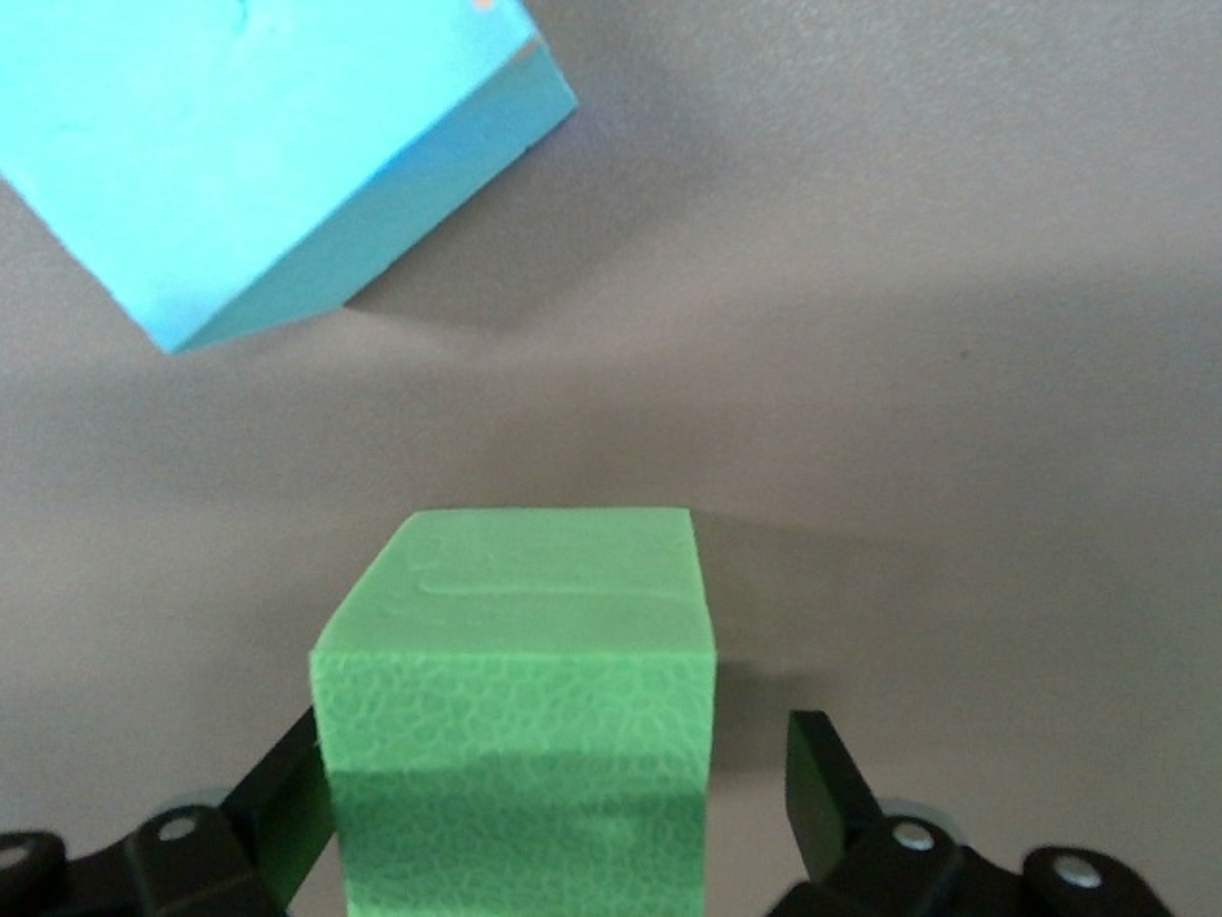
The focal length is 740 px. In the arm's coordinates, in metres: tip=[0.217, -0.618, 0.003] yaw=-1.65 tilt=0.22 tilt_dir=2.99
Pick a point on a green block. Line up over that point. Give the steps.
Green block: at (510, 673)
Where the gripper would land: (574, 713)
Offset right in the image ≈ -0.003 m
Offset up in the image ≈ 0.050 m
Image right, in the arm's axes = (cos(yaw), sin(yaw)) = (cos(-1.65), sin(-1.65)) = (-0.079, -0.997)
Image up, in the arm's axes = (-sin(yaw), cos(yaw)) = (0.997, -0.079)
Move = offset right · image right + offset up · image up = -0.003 · (-0.079, -0.997) + 0.050 · (0.997, -0.079) = (0.050, -0.001) m
Target = tip + move = (0.217, -0.618) + (0.050, -0.001) = (0.267, -0.619) m
Length of the move = √(0.050² + (-0.001)²) = 0.050 m
Already lined up (within 0.02 m)? 0.050 ≥ 0.02, so no
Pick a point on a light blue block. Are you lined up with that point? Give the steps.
Light blue block: at (235, 157)
Where the gripper would land: (574, 713)
Offset right in the image ≈ -0.030 m
Offset up in the image ≈ 0.118 m
Image right, in the arm's axes = (cos(yaw), sin(yaw)) = (cos(-1.65), sin(-1.65)) = (-0.079, -0.997)
Image up, in the arm's axes = (-sin(yaw), cos(yaw)) = (0.997, -0.079)
Move = offset right · image right + offset up · image up = -0.030 · (-0.079, -0.997) + 0.118 · (0.997, -0.079) = (0.120, 0.021) m
Target = tip + move = (0.217, -0.618) + (0.120, 0.021) = (0.337, -0.597) m
Length of the move = √(0.120² + 0.021²) = 0.122 m
Lined up (within 0.02 m)? 0.122 ≥ 0.02, so no
